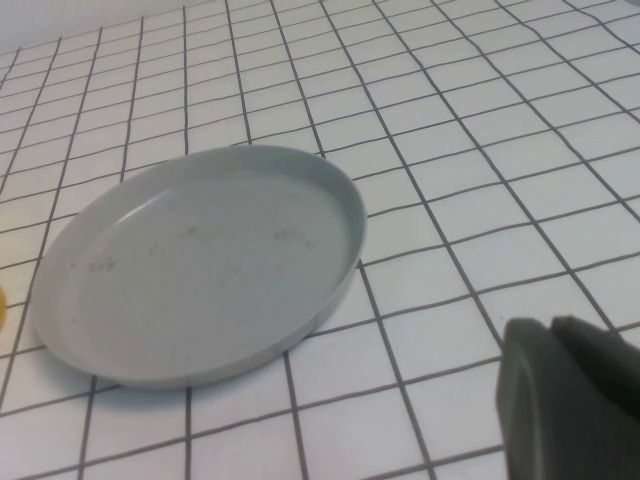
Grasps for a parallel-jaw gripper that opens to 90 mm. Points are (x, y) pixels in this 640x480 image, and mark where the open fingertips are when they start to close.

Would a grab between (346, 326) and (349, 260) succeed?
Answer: No

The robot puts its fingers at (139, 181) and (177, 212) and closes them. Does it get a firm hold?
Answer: Yes

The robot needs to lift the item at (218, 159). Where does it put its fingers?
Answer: [[317, 264], [387, 291]]

